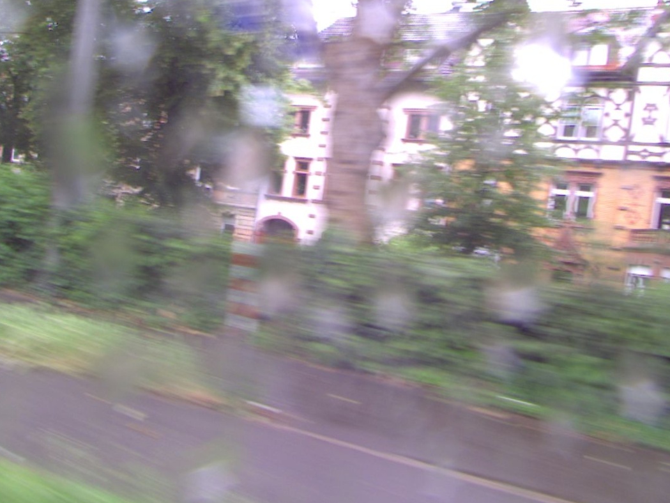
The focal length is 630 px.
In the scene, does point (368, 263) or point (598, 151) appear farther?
point (598, 151)

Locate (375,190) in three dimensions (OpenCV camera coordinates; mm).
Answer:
(493, -723, 7754)

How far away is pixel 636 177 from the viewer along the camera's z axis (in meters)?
28.2

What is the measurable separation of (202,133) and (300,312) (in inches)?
610

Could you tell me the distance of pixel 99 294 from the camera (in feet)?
30.5

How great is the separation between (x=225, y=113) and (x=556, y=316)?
1824cm

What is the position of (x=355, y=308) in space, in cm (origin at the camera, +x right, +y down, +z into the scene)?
(23, 61, 706)

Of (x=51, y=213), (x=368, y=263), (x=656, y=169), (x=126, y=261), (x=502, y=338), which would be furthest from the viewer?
(x=656, y=169)

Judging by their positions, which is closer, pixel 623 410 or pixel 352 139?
pixel 623 410

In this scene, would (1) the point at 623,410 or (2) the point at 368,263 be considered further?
(2) the point at 368,263

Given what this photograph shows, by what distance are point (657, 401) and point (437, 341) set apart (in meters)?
2.11

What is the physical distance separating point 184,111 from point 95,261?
13024 millimetres

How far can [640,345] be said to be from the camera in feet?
18.4

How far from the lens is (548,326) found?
6.86m

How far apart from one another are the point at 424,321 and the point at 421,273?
631 mm

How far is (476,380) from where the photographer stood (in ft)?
20.3

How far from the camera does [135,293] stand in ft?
29.8

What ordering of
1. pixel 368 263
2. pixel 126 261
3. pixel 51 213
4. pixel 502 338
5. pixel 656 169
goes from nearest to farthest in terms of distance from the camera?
pixel 502 338 → pixel 368 263 → pixel 126 261 → pixel 51 213 → pixel 656 169

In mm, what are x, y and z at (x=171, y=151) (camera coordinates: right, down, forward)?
(-5680, -3321, 21948)

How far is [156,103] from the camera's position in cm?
2463

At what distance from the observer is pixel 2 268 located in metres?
10.8

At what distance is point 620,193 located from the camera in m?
28.7

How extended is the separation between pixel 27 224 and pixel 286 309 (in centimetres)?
497
